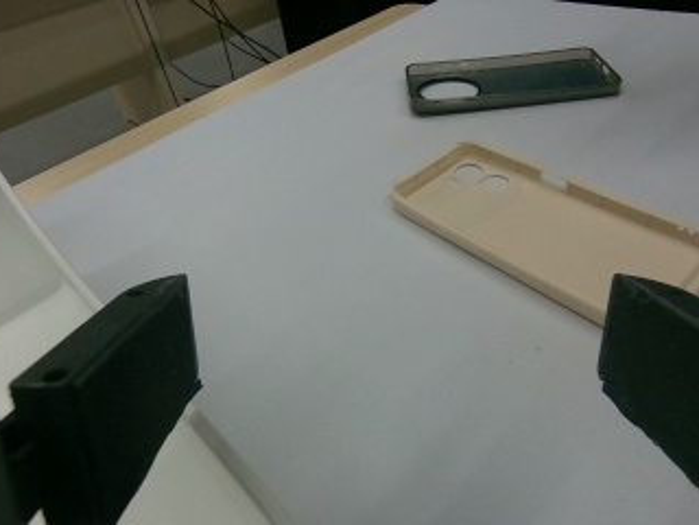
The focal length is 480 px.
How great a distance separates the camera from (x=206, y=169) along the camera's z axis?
368 millimetres

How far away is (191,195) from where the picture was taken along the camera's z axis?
0.342m

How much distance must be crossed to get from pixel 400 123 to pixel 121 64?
4.869 feet

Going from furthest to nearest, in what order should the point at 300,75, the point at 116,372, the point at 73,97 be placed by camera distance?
the point at 73,97 > the point at 300,75 > the point at 116,372

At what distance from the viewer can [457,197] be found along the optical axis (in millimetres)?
298

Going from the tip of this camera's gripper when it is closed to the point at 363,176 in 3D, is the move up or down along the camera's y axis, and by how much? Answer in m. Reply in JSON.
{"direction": "up", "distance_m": 0.068}

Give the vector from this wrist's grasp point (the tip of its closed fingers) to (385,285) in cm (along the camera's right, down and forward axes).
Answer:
(0.7, 0.5, 13.9)

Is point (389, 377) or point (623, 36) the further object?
point (623, 36)

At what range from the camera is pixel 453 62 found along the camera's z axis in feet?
1.436

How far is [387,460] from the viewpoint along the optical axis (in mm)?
182

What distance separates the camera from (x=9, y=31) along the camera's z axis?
4.279 feet

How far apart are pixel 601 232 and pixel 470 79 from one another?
0.215 meters

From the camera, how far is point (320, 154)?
363 mm

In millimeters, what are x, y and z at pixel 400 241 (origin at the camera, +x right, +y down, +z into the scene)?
(30, -12, 276)

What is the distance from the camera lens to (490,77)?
1.340ft

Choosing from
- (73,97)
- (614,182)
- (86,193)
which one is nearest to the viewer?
(614,182)

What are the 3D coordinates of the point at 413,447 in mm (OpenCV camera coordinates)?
(25, 72, 185)

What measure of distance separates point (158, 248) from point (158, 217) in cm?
3.6

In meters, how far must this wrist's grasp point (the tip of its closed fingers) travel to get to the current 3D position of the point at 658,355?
0.054

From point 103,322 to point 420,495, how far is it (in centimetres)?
13.8

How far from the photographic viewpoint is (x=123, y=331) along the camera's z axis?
0.236ft

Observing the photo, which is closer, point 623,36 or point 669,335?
point 669,335

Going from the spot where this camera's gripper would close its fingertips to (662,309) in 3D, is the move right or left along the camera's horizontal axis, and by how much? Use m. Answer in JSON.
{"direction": "right", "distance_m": 0.041}

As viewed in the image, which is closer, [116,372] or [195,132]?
[116,372]

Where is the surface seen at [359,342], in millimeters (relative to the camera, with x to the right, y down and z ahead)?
(5, 38, 226)

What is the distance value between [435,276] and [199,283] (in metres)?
0.133

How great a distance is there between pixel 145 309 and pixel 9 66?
65.27 inches
